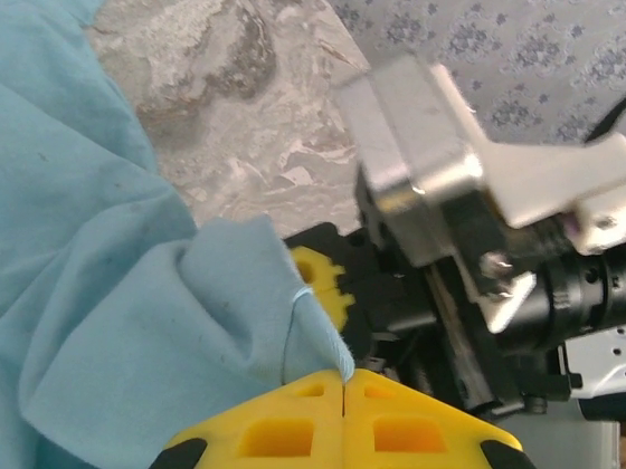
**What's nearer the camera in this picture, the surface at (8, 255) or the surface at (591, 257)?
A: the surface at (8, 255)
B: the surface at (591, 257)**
B

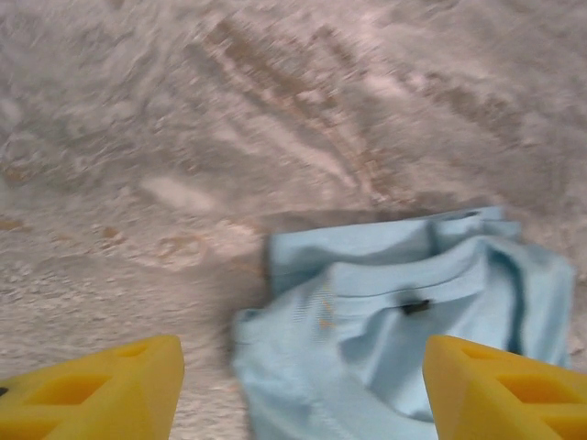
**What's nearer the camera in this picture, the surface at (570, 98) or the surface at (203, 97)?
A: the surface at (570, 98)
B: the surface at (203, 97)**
B

